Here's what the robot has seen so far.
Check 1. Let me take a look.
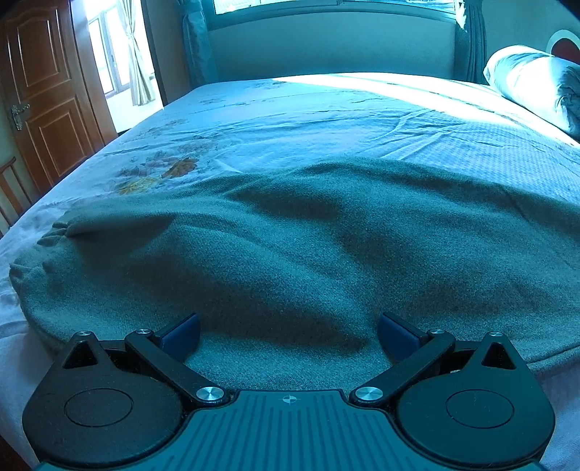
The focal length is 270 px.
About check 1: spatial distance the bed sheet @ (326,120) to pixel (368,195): 283 mm
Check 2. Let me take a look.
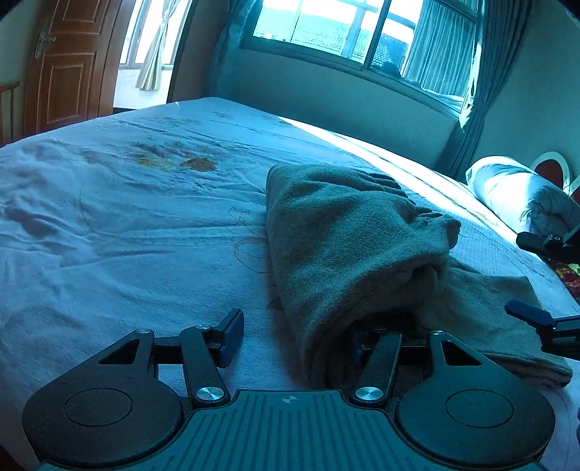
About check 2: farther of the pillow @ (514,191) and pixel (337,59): pixel (337,59)
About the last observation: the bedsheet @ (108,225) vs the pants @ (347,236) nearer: the pants
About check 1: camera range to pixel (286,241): 189 mm
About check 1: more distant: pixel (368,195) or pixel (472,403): pixel (368,195)
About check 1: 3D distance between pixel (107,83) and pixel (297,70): 3207 mm
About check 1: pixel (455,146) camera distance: 322 mm
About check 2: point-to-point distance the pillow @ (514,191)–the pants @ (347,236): 1035 mm
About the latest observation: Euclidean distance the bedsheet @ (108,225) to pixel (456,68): 2472 mm
